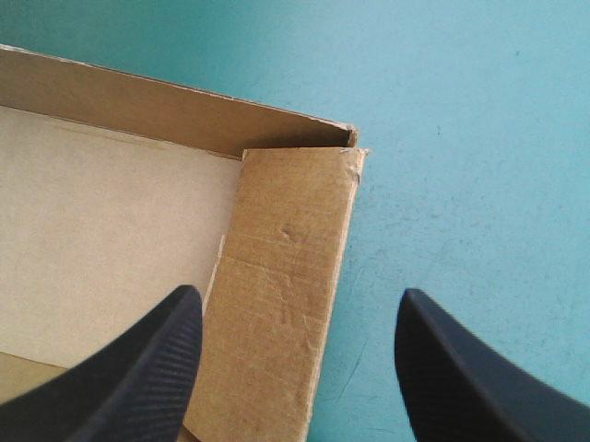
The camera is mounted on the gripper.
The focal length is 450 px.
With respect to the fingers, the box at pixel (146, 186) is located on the left.
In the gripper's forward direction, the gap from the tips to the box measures two hundred twenty-five millimetres.
